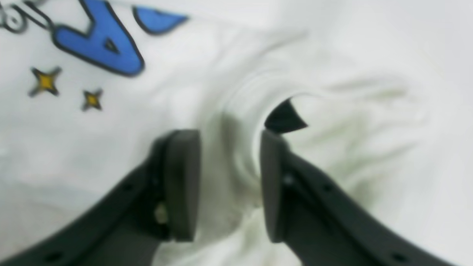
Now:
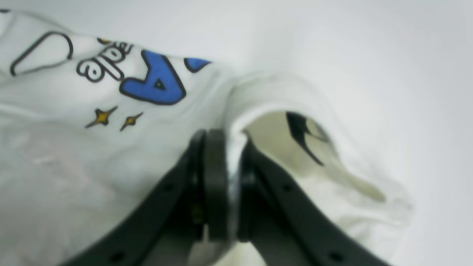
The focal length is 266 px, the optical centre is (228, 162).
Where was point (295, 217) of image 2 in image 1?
on the gripper
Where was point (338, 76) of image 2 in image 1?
[399, 35]
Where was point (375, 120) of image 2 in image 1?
[450, 98]
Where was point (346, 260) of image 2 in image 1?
on the gripper
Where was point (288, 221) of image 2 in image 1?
on the gripper
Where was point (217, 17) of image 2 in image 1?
out of view
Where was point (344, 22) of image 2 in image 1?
out of view
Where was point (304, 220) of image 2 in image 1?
on the gripper
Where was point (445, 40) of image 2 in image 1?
out of view
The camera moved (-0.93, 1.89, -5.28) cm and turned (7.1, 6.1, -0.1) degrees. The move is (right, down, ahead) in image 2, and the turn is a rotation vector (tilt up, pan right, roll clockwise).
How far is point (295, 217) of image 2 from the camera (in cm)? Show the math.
Same point in image 1: it moves with the camera, so can't triangulate
Estimated depth ≈ 7.0 cm
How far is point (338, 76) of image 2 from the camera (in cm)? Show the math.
Same point in image 1: (399, 35)
Lens distortion: small
Without the rotation = (399, 35) rotated by (-7.1, -6.1, 0.1) degrees = (355, 80)
Shift in x = 355 - 338 = 17 px
Pixels from centre = 355 - 228 = 127 px
Depth = (focal length * move right - pixels from centre * move ahead) / shift = (266 * (-0.93) - 127 * (-5.28)) / 17 = (-247.38 - (-670.56)) / 17 = 423.18 / 17 = 24.9 cm
